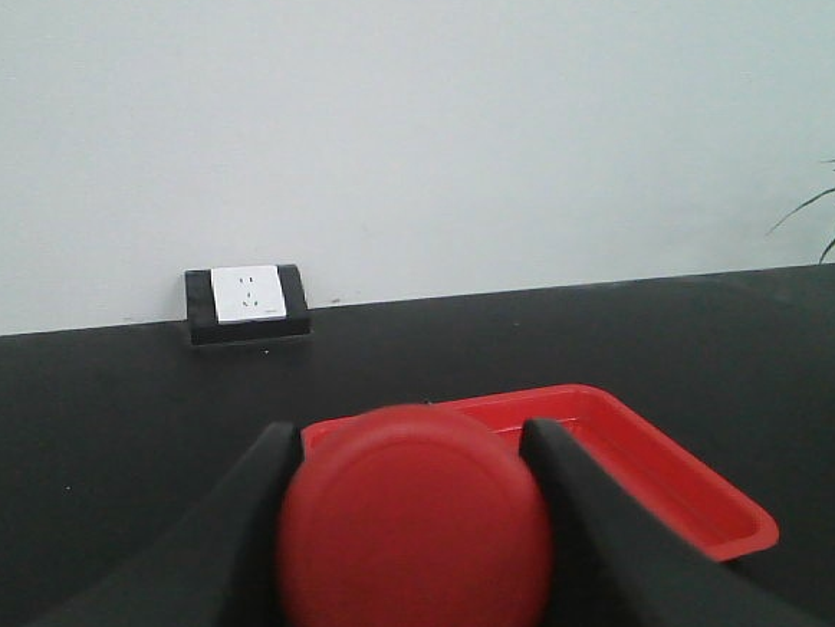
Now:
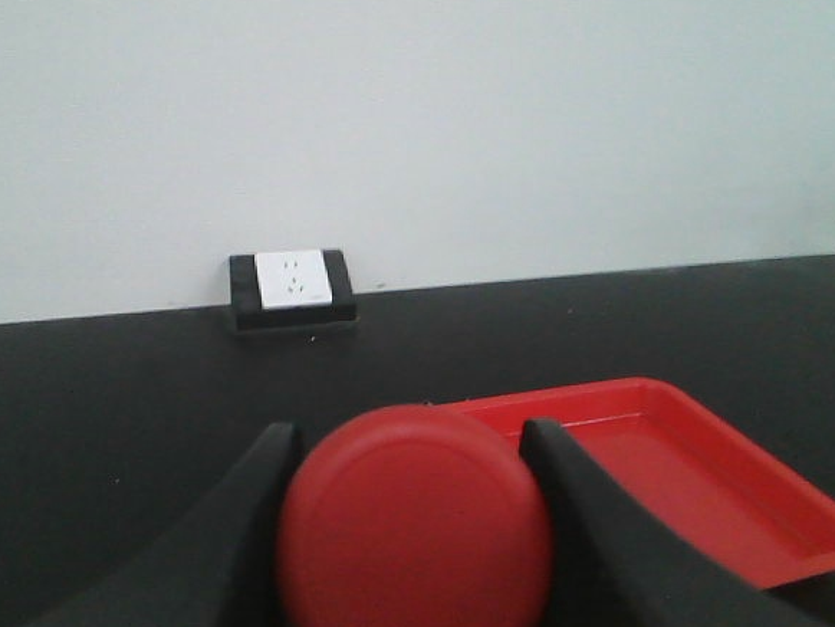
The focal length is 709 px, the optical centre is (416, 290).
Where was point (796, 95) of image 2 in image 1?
[725, 120]
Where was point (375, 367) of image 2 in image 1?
[327, 378]
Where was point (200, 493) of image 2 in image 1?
[153, 500]
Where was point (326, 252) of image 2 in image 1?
[282, 267]
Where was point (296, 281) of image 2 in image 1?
[251, 295]
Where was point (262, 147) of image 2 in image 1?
[217, 166]
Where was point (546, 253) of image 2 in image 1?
[494, 269]
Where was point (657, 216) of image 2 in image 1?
[598, 233]
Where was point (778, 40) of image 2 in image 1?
[706, 69]
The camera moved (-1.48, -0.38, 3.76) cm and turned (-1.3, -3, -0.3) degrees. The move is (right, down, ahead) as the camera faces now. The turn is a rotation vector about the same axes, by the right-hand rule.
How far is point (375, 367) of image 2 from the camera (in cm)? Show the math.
Same point in image 1: (327, 378)
Lens distortion: small
Corrected for the turn = (327, 378) rotated by (1.3, 3, 0.3) degrees = (364, 361)
Shift in x = 364 − 375 = -11 px
Pixels from centre = 364 − 416 = -52 px
Depth = (focal length × move right − pixels from centre × move ahead) / shift = (709 × (-1.48) − (-52) × 3.76) / (-11) = (-1049.32 − (-195.52)) / (-11) = -853.8 / (-11) = 77.6 cm
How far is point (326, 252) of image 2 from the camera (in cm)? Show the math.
Same point in image 1: (282, 267)
Lens distortion: small
Corrected for the turn = (282, 267) rotated by (1.3, 3, 0.3) degrees = (320, 251)
Shift in x = 320 − 326 = -6 px, too small to triangulate
Estimated depth ≈ 92.7 cm
